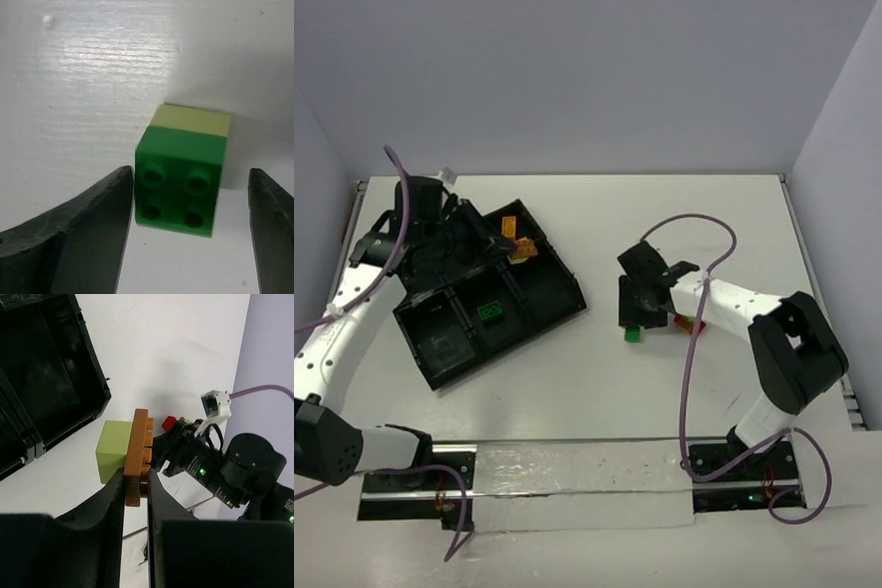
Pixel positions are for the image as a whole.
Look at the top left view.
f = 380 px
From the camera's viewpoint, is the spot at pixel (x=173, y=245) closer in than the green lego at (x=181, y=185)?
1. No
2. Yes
1
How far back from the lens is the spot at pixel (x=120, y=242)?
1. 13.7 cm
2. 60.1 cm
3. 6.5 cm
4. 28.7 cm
1
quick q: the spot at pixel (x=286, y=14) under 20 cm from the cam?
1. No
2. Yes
2
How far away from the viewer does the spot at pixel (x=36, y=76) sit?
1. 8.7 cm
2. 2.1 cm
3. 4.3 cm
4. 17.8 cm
4
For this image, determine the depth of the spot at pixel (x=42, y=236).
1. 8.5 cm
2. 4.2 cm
1
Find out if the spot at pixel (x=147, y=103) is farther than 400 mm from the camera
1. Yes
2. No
2
